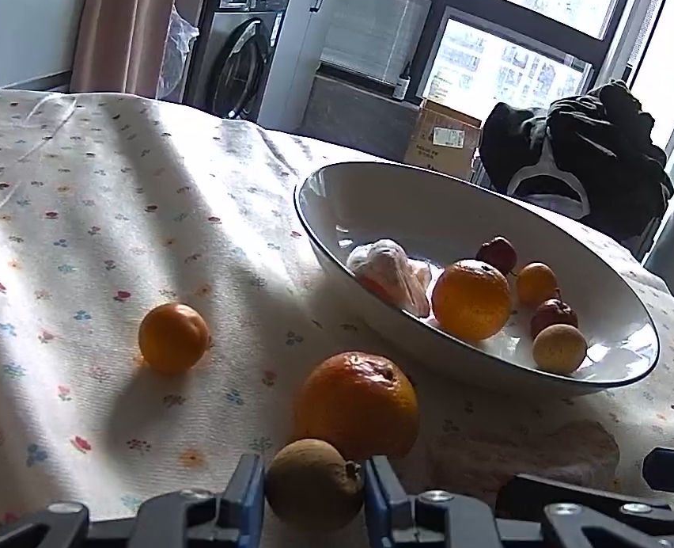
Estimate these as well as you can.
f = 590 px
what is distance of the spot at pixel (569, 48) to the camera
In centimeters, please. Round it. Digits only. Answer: 244
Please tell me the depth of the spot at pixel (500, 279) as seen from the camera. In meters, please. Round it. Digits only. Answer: 0.27
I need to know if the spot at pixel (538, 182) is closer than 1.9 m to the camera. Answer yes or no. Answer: Yes.
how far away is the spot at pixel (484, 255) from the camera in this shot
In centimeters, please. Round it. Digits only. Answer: 34
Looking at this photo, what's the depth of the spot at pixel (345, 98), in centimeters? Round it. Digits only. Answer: 273
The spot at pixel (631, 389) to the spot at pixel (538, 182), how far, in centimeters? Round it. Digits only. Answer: 96
